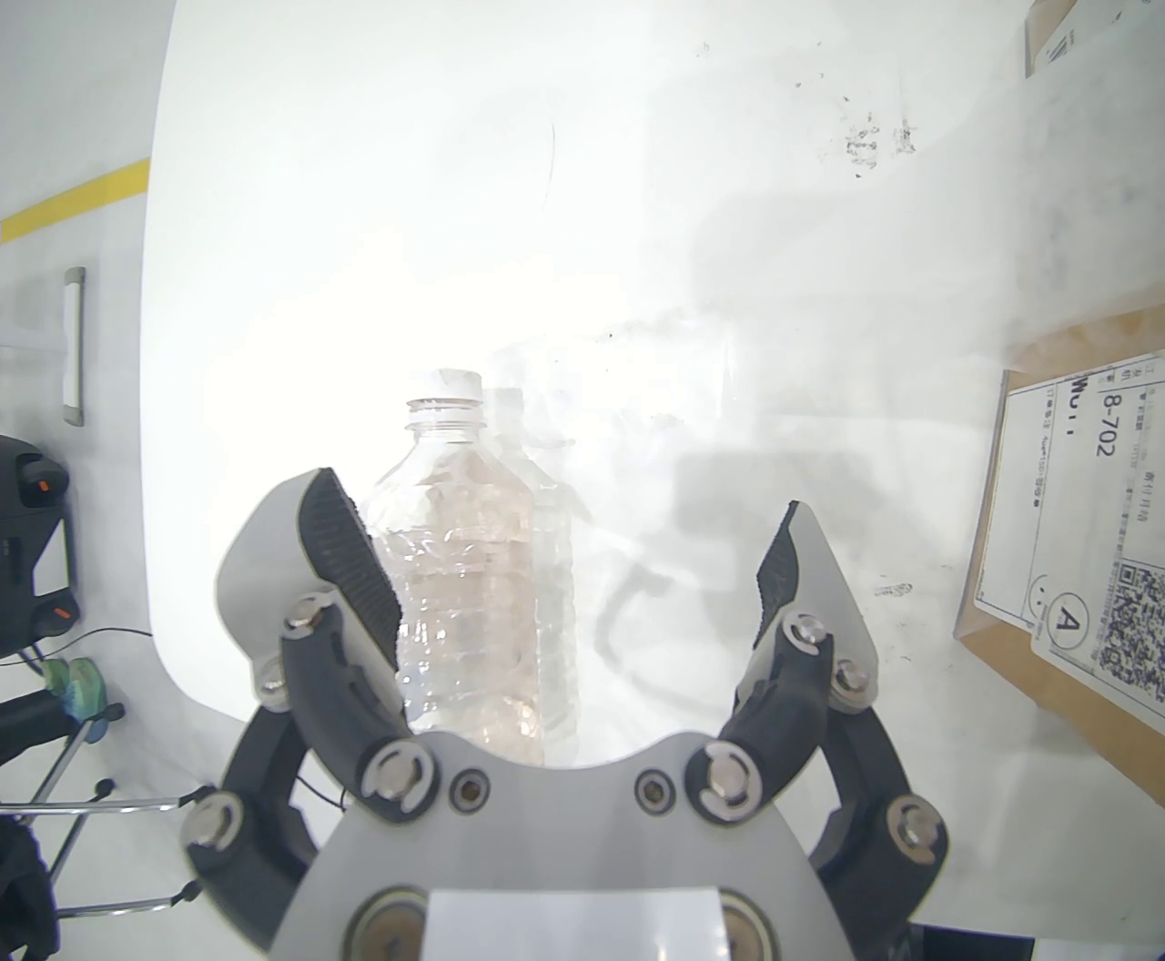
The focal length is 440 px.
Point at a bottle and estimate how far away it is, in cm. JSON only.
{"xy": [552, 559], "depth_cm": 20.1}
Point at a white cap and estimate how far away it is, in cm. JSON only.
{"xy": [434, 385], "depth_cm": 16.2}
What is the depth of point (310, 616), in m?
0.075
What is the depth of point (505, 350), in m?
0.197
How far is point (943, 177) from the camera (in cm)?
14.4
